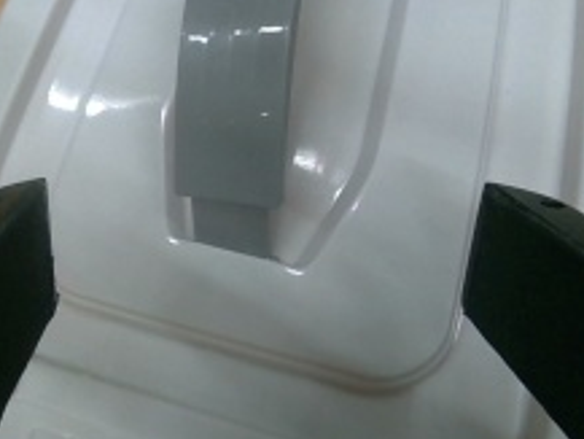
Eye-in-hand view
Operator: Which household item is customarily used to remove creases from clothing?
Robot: A clothes iron
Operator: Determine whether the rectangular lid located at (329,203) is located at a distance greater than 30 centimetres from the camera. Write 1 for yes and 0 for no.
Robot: 0
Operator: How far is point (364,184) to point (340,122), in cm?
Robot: 1.7
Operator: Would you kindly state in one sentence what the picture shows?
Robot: The picture shows two dark gripper fingers on either side of a shiny, light-coloured moulded panel with a flat strip-like part set into a recess.
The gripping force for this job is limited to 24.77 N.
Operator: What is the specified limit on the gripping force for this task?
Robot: 24.77 N
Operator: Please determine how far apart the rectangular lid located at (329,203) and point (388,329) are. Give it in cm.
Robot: 3.1
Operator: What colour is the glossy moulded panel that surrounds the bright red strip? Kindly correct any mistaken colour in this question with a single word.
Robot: Grey
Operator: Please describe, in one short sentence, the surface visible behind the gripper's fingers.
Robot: It is a glossy, pale moulded surface with raised and recessed contours.
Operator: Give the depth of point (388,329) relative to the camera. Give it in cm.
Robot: 13.1
